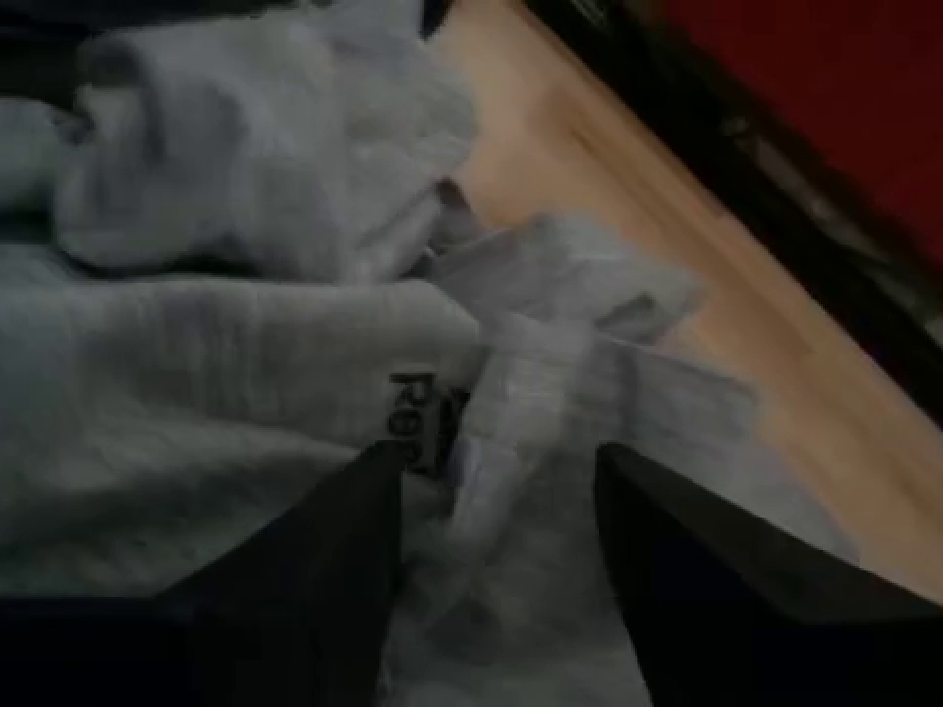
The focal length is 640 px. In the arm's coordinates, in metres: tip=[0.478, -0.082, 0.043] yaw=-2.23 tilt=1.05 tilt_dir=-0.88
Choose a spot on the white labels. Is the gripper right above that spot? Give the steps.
White labels: pixel (541, 374)
Spot straight below the gripper: (480, 486)
Error right in the picture ≈ 0.011 m
Error up in the picture ≈ 0.022 m
Picture right, in the arm's axes = (cos(yaw), sin(yaw)) = (cos(-2.23), sin(-2.23)) = (-0.612, -0.790)
Picture up, in the arm's axes = (-sin(yaw), cos(yaw)) = (0.790, -0.612)
Move = error right · picture right + error up · picture up = 0.011 · (-0.612, -0.790) + 0.022 · (0.790, -0.612) = (0.011, -0.022) m
Target = tip + move = (0.478, -0.082) + (0.011, -0.022) = (0.489, -0.104) m
Length of the move = √(0.011² + (-0.022)²) = 0.025 m
Lined up (within 0.02 m)? 0.025 ≥ 0.02, so no
